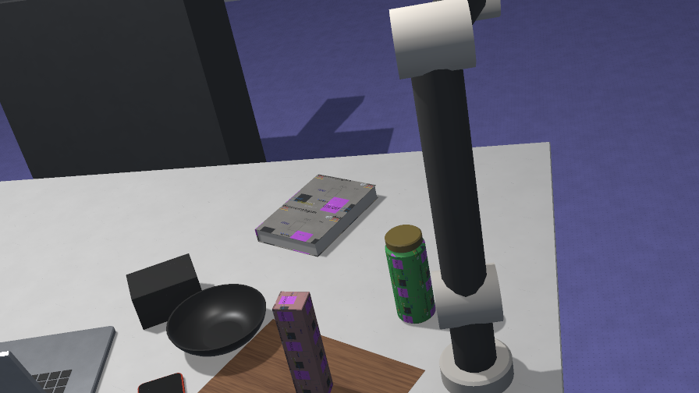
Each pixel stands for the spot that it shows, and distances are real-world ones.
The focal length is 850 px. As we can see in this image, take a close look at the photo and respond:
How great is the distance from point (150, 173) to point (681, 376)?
146.1 centimetres

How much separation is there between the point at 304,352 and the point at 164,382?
27.0cm

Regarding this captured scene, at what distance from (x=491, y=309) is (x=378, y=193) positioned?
614 mm

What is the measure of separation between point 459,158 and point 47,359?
810 millimetres

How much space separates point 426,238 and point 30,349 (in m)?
0.704

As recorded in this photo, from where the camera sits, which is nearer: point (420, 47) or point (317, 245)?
point (420, 47)

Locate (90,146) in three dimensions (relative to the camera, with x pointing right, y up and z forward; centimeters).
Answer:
(-84.8, 16.2, 276.4)

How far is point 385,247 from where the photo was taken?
4.182 ft

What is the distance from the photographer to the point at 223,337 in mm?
1371

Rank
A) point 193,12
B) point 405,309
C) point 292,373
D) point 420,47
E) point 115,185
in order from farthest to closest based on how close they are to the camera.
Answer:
1. point 193,12
2. point 115,185
3. point 405,309
4. point 292,373
5. point 420,47

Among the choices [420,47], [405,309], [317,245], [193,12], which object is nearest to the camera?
[420,47]

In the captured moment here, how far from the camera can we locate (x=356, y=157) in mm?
1814

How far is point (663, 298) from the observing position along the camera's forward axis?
98.25 inches

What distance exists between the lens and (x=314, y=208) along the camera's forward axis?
1.612 meters

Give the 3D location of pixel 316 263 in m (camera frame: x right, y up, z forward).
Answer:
(-0.059, -0.120, 1.507)

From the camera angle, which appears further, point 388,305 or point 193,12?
point 193,12

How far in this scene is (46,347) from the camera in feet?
4.659

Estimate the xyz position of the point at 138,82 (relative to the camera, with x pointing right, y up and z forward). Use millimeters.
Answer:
(-649, 351, 2599)

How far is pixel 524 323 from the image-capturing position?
50.33 inches

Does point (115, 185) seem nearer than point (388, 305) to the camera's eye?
No

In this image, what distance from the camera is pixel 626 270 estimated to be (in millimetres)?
2630

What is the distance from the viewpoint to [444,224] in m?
1.035

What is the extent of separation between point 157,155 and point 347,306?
4.967 ft
